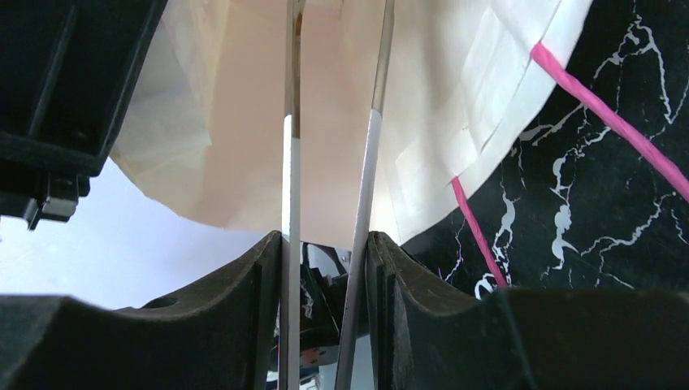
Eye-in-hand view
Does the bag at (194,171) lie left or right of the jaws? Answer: left
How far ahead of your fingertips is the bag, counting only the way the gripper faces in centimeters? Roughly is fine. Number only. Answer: 5
